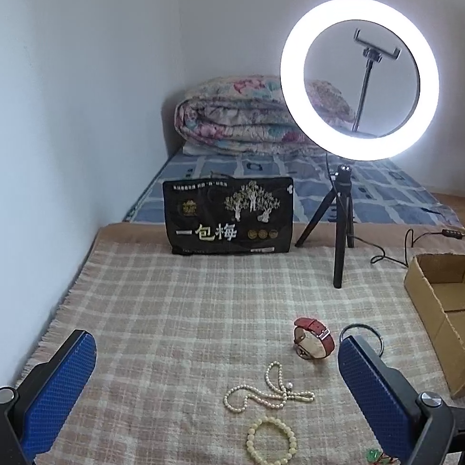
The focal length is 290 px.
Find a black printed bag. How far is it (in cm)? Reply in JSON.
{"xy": [212, 216], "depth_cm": 53.2}
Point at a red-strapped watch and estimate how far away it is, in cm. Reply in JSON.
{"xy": [314, 342], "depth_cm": 34.4}
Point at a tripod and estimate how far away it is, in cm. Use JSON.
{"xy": [373, 53], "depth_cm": 29.7}
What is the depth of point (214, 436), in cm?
28.0
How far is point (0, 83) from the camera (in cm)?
27.7
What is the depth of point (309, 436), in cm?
27.0
